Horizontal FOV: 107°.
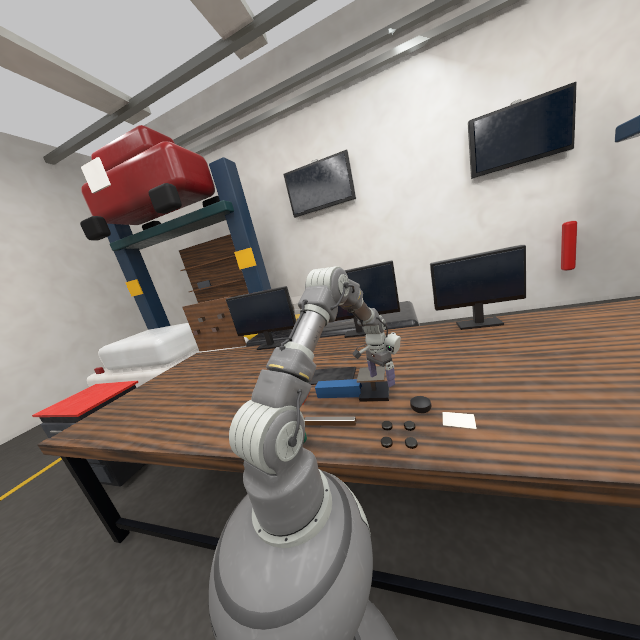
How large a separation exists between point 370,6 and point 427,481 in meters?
5.209

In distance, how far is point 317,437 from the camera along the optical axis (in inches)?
36.34

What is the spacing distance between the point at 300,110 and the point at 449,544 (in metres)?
5.155

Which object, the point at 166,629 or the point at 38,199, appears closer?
the point at 166,629

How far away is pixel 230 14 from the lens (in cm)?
268.6

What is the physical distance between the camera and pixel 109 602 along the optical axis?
1.291 m

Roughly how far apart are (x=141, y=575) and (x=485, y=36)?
6.049 meters

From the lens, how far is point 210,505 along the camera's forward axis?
1.712 meters

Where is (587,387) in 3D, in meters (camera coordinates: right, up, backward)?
(0.959, -0.242, -0.851)

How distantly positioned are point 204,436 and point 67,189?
632.3cm

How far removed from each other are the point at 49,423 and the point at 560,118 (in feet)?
20.260

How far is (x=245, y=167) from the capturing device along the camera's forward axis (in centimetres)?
420.4

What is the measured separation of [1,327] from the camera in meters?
3.585

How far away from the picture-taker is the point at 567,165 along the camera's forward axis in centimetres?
307.2

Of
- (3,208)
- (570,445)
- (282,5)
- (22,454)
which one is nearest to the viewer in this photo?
(570,445)

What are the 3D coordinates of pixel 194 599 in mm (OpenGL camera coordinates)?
(-644, -1435, -1218)

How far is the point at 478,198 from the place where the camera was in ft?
11.257

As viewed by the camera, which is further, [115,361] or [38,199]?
[38,199]

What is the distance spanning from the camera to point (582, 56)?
2.757 m

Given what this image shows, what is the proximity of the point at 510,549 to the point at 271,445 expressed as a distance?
1508 mm

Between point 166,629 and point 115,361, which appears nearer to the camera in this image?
point 166,629

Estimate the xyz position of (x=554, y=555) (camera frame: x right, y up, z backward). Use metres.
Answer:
(1.058, -1.063, -1.071)

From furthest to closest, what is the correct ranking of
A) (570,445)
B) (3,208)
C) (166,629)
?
(3,208) → (166,629) → (570,445)
